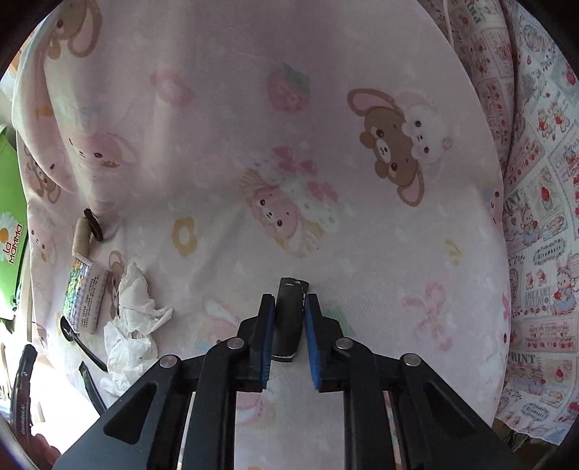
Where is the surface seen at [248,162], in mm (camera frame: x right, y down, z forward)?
(-27, -54, 140)

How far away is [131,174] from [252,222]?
10.7cm

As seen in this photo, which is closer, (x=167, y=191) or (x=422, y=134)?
(x=422, y=134)

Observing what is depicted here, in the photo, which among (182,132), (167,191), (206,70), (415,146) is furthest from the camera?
(167,191)

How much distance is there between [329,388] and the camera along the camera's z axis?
6.5 cm

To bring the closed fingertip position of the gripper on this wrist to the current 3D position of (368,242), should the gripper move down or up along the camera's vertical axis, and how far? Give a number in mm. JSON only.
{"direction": "up", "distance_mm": 37}

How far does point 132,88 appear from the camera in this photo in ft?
0.238

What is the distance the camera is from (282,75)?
0.092 m

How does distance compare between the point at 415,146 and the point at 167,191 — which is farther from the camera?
the point at 167,191

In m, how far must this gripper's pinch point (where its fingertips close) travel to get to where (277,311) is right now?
0.011

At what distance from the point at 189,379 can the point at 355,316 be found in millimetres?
98

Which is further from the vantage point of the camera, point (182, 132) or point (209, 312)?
point (209, 312)

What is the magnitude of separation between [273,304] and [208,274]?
0.196 ft

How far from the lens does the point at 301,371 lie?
0.117 m

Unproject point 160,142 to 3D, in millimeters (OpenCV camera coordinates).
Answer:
(-83, -65, 114)

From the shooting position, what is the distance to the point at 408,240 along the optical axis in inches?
5.30

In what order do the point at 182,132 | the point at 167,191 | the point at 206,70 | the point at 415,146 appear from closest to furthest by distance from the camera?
1. the point at 206,70
2. the point at 182,132
3. the point at 415,146
4. the point at 167,191

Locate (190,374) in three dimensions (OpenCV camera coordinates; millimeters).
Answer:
(-36, 47, 64)

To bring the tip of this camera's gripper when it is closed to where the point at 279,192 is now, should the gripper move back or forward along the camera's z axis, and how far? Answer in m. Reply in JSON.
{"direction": "forward", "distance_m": 0.033}

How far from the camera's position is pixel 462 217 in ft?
0.429

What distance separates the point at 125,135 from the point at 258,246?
12.2cm

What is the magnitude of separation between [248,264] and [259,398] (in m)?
0.091

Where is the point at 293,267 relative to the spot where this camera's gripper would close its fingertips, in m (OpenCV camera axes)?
(0.001, -0.021, 0.013)

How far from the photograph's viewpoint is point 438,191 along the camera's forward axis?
14.2 cm

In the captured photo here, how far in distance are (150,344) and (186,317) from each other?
0.037 m

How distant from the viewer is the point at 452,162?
0.425 ft

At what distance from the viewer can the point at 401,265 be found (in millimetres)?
130
